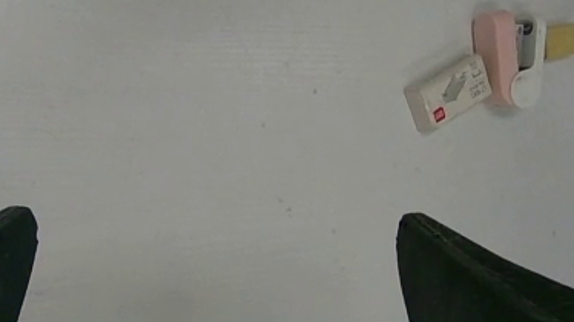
fingertips to the white eraser along approach axis ... 20 cm.
the white eraser left/right from fingers ... Right 15 cm.
